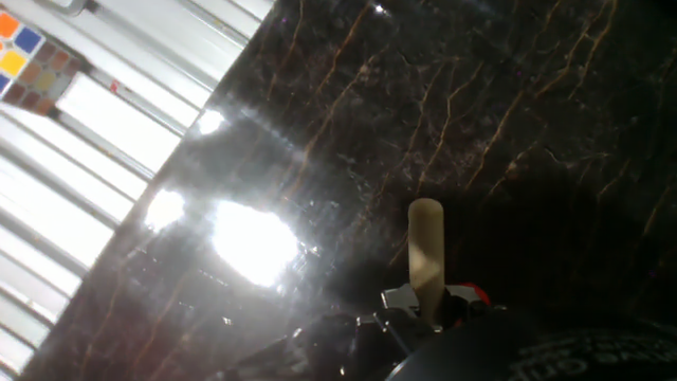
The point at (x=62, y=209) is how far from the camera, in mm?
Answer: 383mm.
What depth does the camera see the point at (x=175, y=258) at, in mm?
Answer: 383mm.
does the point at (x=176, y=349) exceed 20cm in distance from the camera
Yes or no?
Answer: Yes.
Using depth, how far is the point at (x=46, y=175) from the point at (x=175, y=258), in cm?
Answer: 12.3cm.
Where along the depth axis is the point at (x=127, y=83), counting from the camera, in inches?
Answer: 15.5in.
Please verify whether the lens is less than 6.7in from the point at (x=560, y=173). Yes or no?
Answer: No.
